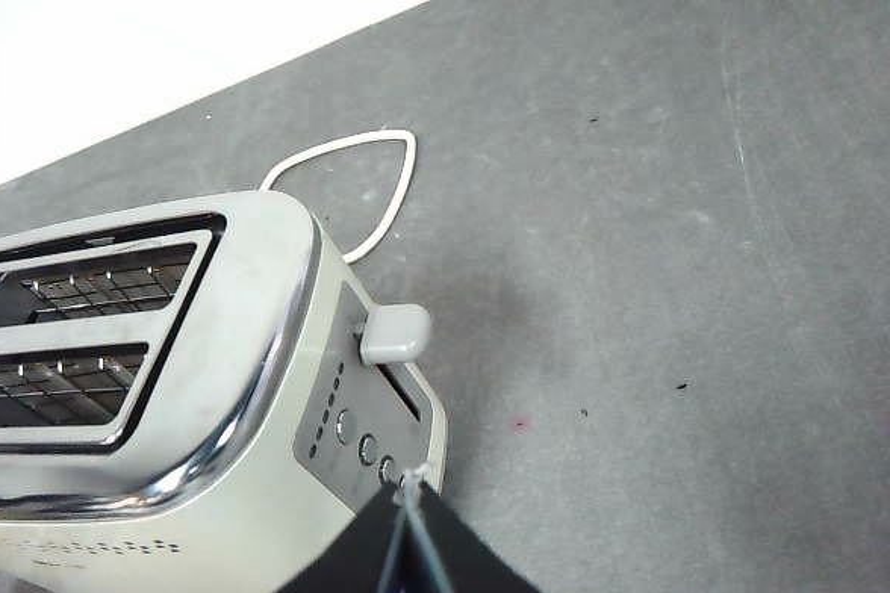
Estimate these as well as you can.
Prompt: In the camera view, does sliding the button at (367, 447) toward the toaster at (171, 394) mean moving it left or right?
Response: left

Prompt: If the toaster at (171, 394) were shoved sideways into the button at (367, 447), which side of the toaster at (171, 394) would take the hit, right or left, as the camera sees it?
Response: right

